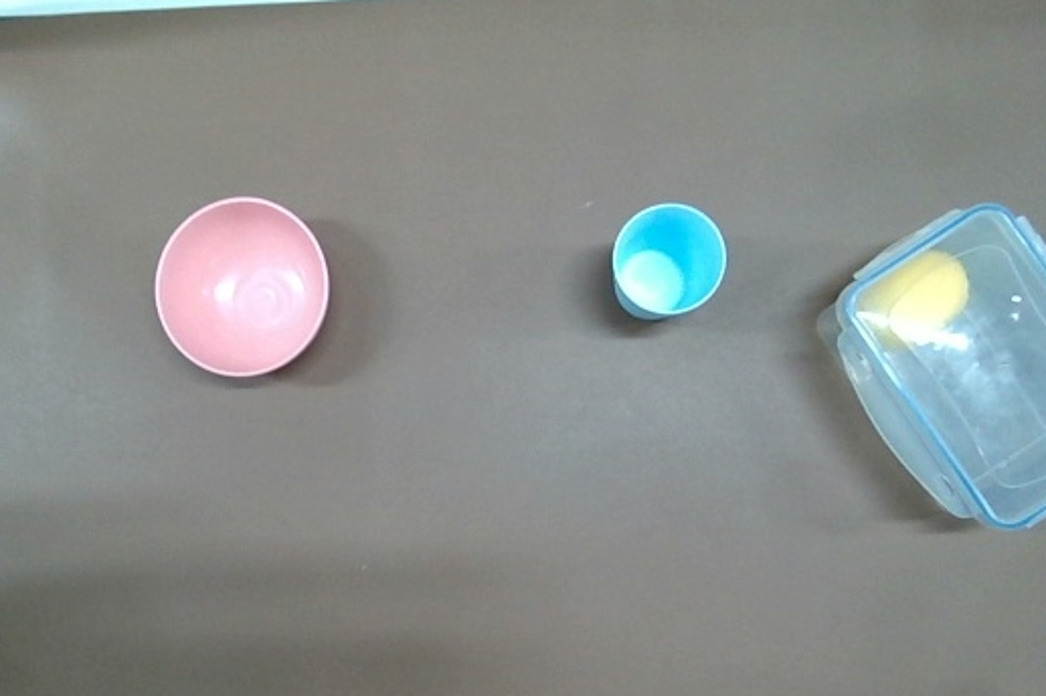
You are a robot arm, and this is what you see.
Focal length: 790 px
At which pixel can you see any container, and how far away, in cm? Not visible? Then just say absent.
x=976, y=367, 53.2 cm
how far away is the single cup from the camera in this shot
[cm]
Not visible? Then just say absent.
60.4
